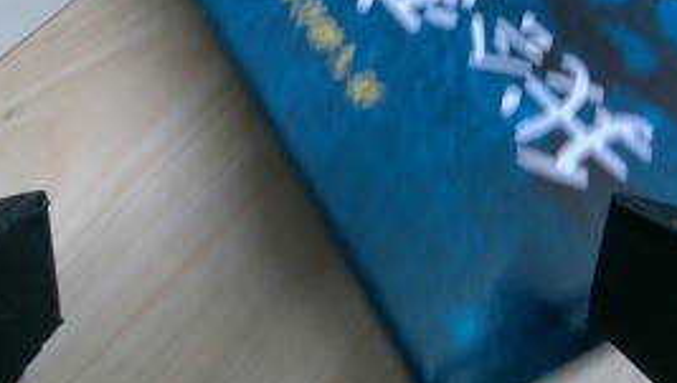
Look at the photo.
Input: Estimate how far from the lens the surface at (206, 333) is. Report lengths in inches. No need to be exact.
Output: approx. 5in
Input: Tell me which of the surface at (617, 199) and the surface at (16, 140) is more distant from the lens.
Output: the surface at (16, 140)
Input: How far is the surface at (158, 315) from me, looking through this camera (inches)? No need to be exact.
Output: approx. 5in
